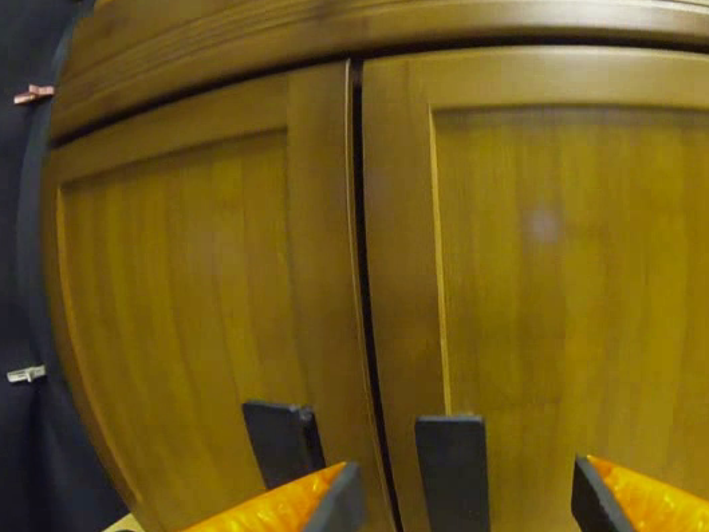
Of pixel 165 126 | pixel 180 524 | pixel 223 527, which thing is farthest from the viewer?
pixel 180 524

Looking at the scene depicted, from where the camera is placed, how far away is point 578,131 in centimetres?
15.4

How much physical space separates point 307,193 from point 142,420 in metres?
0.212

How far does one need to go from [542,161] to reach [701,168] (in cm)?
7.4

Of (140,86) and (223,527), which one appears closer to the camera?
(223,527)

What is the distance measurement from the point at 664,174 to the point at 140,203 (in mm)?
274

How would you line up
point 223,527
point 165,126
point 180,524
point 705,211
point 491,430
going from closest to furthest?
point 223,527 → point 705,211 → point 491,430 → point 165,126 → point 180,524

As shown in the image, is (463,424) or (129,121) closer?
(463,424)

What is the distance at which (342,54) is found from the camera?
0.622 ft

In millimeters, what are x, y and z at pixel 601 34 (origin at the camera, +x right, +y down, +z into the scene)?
(104, -124, 147)

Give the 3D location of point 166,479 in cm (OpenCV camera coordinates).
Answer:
(-15.2, 17.3, 26.6)

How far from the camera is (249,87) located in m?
0.204

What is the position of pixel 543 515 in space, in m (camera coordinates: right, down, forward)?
(0.092, 0.154, 0.179)

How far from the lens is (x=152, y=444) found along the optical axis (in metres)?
0.261

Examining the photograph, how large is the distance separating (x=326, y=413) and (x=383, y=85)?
0.180 metres

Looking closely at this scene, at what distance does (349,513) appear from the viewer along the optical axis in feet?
0.402

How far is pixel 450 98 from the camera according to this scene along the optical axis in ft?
0.555

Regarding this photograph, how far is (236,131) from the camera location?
208 millimetres

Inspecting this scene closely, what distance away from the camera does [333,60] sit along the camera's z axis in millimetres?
193

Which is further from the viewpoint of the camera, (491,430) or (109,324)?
(109,324)

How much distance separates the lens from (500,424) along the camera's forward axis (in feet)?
0.591

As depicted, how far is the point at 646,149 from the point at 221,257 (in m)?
0.210

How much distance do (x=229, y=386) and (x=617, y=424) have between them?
0.202 meters
